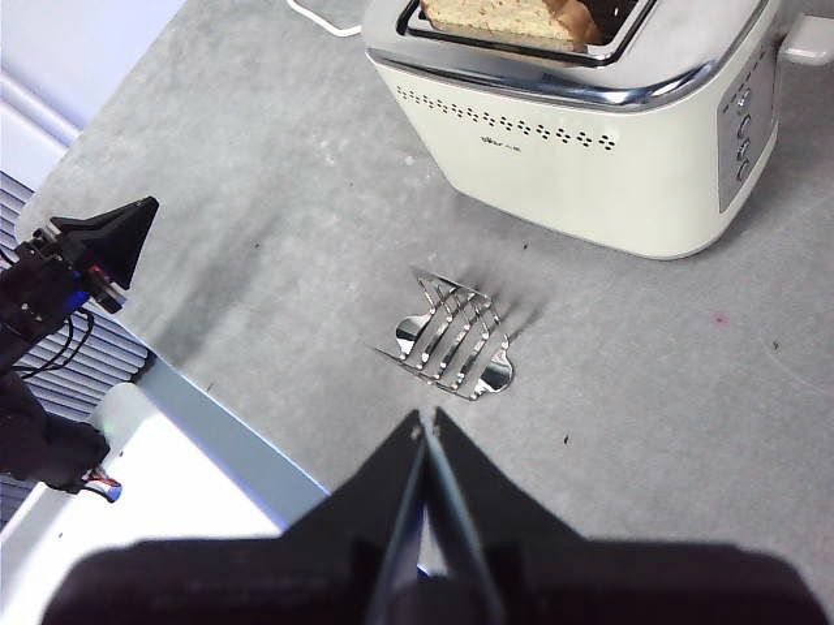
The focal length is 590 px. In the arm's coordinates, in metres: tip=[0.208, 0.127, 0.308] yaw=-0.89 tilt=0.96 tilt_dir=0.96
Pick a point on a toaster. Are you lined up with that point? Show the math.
Toaster: at (587, 117)
Where the gripper would land if it went straight down: (598, 591)
Error right in the picture ≈ 0.043 m
Error up in the picture ≈ 0.210 m
Picture right, in the arm's axes = (cos(yaw), sin(yaw)) = (cos(-0.89), sin(-0.89)) = (0.629, -0.777)
Picture up, in the arm's axes = (-sin(yaw), cos(yaw)) = (0.777, 0.629)
Move = error right × picture right + error up × picture up = 0.043 × (0.629, -0.777) + 0.210 × (0.777, 0.629) = (0.190, 0.099) m
Goal = tip + move = (0.208, 0.127) + (0.190, 0.099) = (0.398, 0.226) m
Distance to move = √(0.190² + 0.099²) = 0.214 m
Lined up (within 0.02 m)? 0.214 ≥ 0.02, so no
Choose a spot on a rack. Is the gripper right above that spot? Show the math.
Rack: at (455, 333)
Where the gripper would land if it went straight down: (598, 591)
Error right in the picture ≈ -0.086 m
Error up in the picture ≈ 0.191 m
Picture right, in the arm's axes = (cos(yaw), sin(yaw)) = (cos(-0.89), sin(-0.89)) = (0.629, -0.777)
Picture up, in the arm's axes = (-sin(yaw), cos(yaw)) = (0.777, 0.629)
Move = error right × picture right + error up × picture up = -0.086 × (0.629, -0.777) + 0.191 × (0.777, 0.629) = (0.094, 0.187) m
Goal = tip + move = (0.208, 0.127) + (0.094, 0.187) = (0.302, 0.314) m
Distance to move = √(0.094² + 0.187²) = 0.209 m
Lined up (within 0.02 m)? 0.209 ≥ 0.02, so no
